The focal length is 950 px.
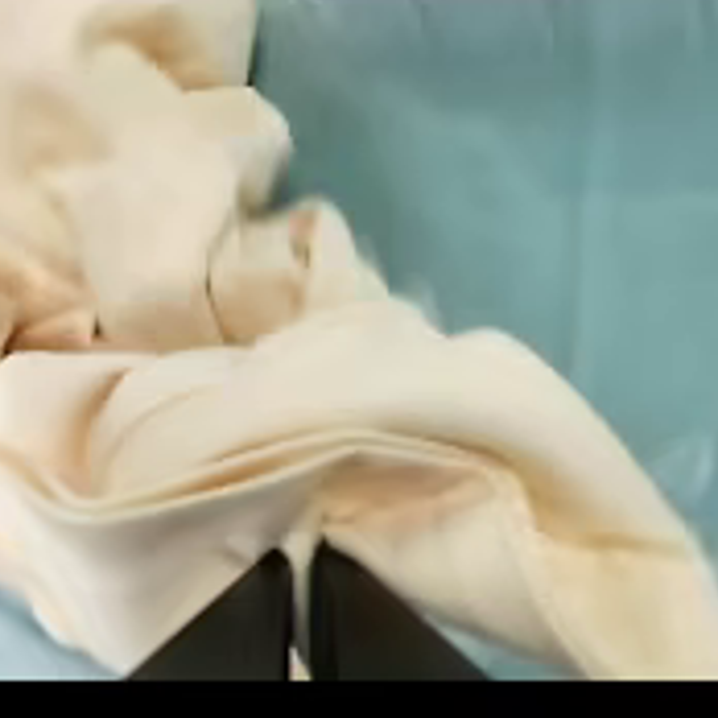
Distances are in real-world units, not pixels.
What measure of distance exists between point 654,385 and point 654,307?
0.072 feet

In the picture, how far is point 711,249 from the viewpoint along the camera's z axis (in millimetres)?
254

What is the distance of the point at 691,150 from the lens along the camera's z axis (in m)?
0.251

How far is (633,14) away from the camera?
0.816 ft

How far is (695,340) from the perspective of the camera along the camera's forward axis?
0.261 m

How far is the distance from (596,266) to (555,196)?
0.075ft

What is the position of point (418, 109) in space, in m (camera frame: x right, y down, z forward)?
(0.018, -0.075, 0.288)

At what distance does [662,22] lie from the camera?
24.6cm

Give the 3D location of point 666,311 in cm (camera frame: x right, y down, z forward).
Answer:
(8.3, -1.3, 26.3)

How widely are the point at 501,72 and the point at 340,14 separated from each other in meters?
0.057

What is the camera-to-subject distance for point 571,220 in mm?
271

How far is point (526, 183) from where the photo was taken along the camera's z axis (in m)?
0.275

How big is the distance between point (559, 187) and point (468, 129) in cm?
3.2

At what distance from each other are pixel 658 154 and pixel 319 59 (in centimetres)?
11.0

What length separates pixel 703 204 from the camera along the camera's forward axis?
0.252 metres

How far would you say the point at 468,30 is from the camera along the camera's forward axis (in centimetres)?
27.4

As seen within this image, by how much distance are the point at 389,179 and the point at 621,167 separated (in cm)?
7.1

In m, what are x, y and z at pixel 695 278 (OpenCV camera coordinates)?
(0.089, -0.021, 0.258)
